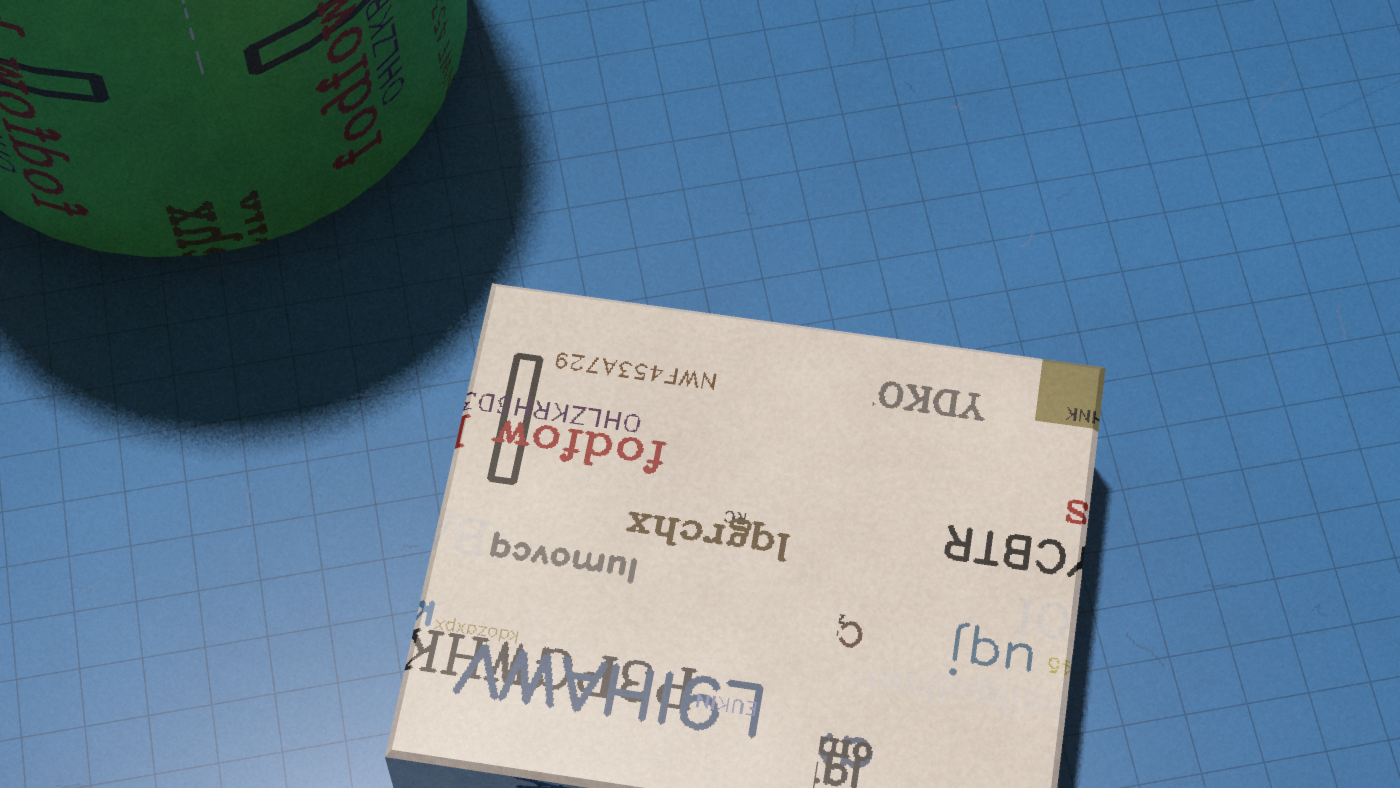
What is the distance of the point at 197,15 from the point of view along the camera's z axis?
0.39 m

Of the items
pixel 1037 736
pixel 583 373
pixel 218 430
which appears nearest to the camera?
pixel 1037 736

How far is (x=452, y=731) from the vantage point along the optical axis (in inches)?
15.03

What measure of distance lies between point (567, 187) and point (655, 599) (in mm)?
84

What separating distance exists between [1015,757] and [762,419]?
57 millimetres

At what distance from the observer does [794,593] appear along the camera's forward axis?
1.280 ft

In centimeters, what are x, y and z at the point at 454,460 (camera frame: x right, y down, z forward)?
(-3.2, 0.9, 40.0)

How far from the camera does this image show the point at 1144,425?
1.413 ft

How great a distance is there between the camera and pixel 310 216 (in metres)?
0.44

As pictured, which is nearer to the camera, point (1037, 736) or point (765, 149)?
point (1037, 736)

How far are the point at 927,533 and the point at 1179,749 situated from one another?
0.156ft

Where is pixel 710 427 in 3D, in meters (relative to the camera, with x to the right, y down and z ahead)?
(0.001, 0.004, 0.401)

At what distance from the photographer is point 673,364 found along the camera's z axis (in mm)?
406

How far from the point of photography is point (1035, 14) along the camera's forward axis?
0.46m

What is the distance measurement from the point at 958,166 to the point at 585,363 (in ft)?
0.25

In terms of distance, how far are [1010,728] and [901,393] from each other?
0.05 metres

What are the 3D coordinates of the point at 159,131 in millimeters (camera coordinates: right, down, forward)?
(-73, -35, 410)

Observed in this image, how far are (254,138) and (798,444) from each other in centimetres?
8.6

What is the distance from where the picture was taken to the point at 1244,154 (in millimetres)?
452

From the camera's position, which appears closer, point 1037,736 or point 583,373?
point 1037,736

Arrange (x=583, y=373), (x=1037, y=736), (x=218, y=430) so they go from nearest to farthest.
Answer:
(x=1037, y=736)
(x=583, y=373)
(x=218, y=430)

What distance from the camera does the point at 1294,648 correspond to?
415 millimetres
